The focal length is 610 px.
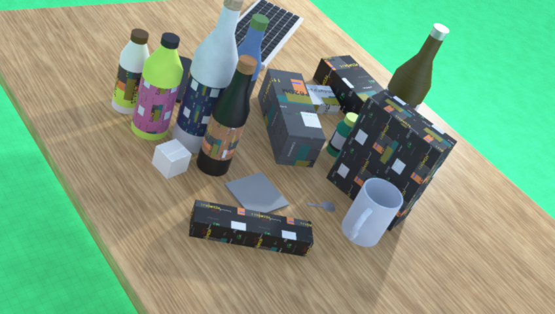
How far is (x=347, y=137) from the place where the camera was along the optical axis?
1108 millimetres

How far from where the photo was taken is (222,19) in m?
0.963

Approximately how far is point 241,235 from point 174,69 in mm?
297

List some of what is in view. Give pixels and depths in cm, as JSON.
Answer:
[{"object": "bottle", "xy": [341, 134], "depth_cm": 119.9}, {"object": "box", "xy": [290, 119], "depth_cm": 114.9}]

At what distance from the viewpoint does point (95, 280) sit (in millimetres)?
1582

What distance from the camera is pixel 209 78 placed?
100.3 cm

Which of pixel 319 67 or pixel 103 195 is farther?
pixel 319 67

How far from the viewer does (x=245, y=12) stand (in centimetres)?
153.5

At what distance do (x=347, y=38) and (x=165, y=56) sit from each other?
0.754 meters

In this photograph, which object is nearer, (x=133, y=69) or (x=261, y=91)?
(x=133, y=69)

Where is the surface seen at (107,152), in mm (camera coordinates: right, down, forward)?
(-290, -7, 1041)

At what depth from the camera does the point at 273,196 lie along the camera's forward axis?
1.083 metres

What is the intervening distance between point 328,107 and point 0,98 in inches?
46.83

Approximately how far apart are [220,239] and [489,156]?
196.3cm

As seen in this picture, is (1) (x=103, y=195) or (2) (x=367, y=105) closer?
(1) (x=103, y=195)

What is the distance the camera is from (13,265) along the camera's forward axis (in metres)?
1.538

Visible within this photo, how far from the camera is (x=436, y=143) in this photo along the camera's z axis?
1.013 metres

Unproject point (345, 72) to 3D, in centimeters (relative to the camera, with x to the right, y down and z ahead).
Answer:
(15.2, -19.1, 137.2)
